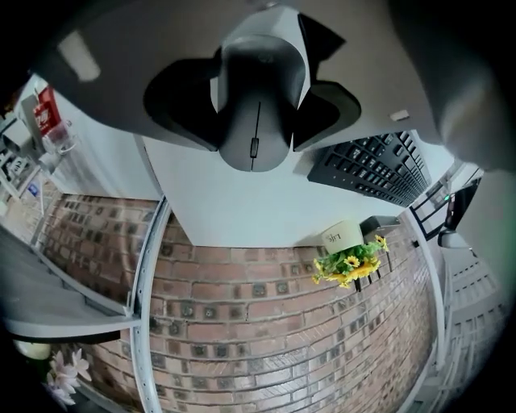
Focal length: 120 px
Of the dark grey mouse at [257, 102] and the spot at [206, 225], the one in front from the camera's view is the dark grey mouse at [257, 102].
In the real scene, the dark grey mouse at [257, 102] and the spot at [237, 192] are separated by fourteen centimetres, point to point.
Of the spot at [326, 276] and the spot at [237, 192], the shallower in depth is the spot at [237, 192].
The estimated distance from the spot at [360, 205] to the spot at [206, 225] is thirty-eight centimetres.
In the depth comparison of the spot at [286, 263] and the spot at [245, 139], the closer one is the spot at [245, 139].
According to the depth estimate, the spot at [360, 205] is twenty-five centimetres from the camera.
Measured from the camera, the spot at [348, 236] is twenty-nine centimetres away.
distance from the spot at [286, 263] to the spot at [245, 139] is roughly forty-three centimetres
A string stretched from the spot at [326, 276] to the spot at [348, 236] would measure thirteen centimetres.
